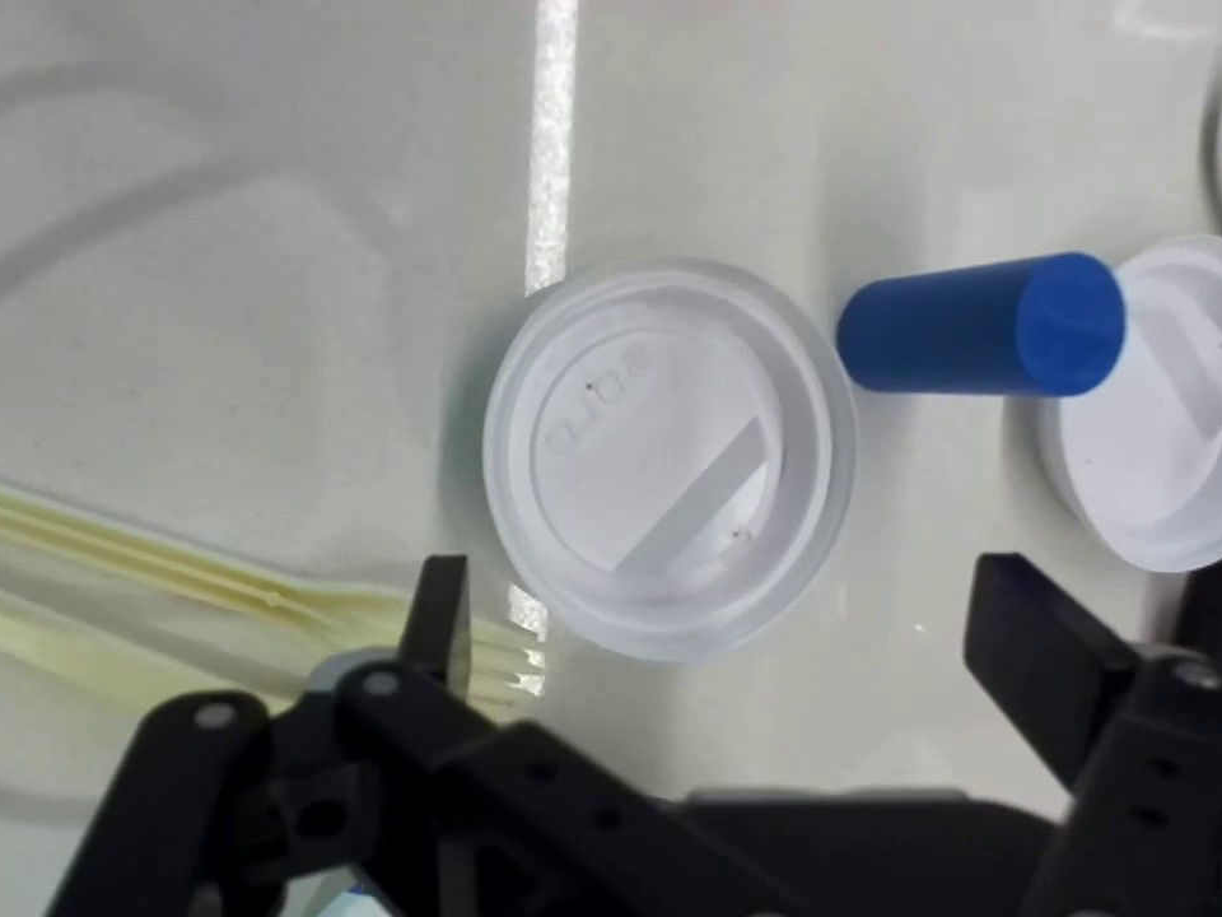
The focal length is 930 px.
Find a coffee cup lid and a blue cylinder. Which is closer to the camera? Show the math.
Coffee cup lid: at (670, 461), depth ≈ 23.2 cm
Blue cylinder: at (966, 327), depth ≈ 19.9 cm
Depths: 19.9 < 23.2
Closer to the camera: blue cylinder
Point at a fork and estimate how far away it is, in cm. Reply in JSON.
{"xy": [177, 571], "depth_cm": 20.0}
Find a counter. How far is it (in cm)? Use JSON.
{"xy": [264, 345], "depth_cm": 20.1}
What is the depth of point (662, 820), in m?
0.084
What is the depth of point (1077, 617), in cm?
13.2
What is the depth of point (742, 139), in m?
0.230
